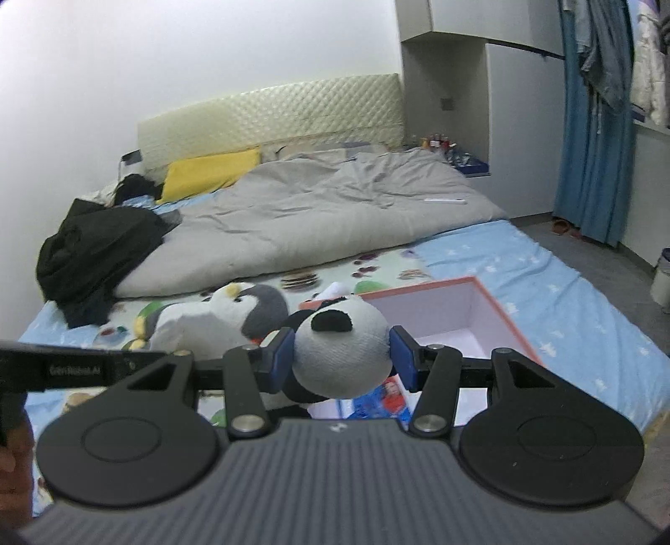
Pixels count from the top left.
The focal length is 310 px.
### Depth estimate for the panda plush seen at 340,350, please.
127 mm

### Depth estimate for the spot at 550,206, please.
2006 mm

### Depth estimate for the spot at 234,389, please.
69 mm

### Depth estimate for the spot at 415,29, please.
1439 mm

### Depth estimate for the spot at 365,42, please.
1730 mm

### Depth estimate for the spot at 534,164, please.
1802 mm

